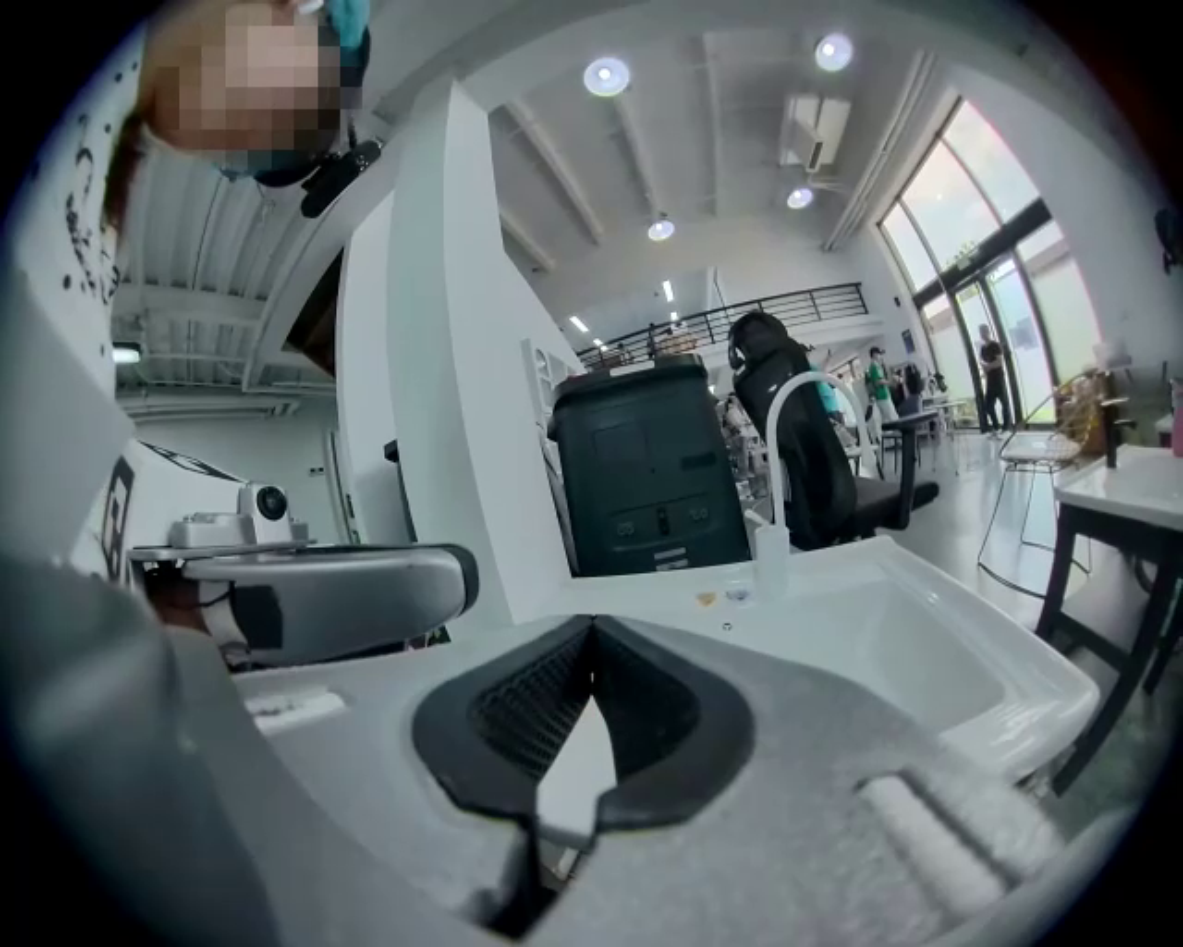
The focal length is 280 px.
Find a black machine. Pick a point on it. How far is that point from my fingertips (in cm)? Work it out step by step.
Where the fingertips would meet: at (577, 604), depth ≈ 10.7 cm
Black machine: at (647, 483), depth ≈ 81.4 cm
Forward = object depth - fingertip depth = 81.4 - 10.7 = 70.7 cm
Right of the fingertips ≈ 16.3 cm
Down from the fingertips ≈ -2.4 cm
Total distance = √(forward² + right² + down²) = √(70.7² + 16.3² + (-2.4)²) = 72.6 cm
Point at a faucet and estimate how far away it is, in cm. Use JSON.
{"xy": [773, 461], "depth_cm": 39.1}
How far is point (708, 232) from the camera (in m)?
4.468
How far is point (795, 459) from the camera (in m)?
0.833
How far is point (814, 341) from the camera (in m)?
4.185
